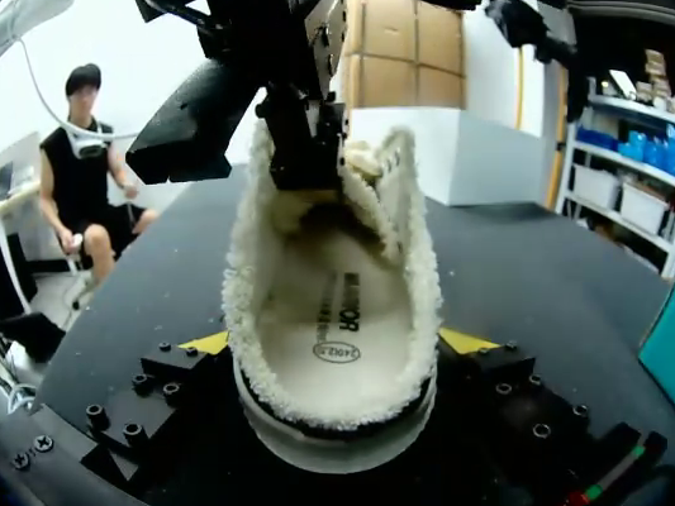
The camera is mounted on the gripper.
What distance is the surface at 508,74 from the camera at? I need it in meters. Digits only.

1.428

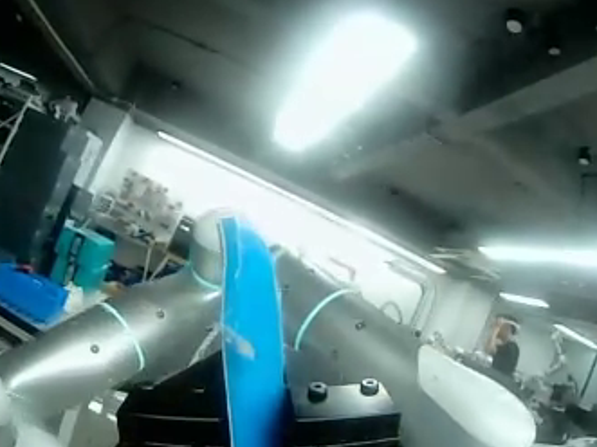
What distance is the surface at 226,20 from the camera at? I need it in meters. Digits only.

2.546

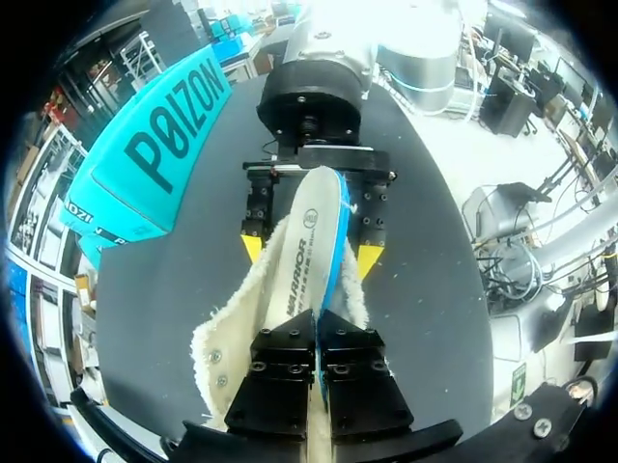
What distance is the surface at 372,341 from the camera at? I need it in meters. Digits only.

0.078

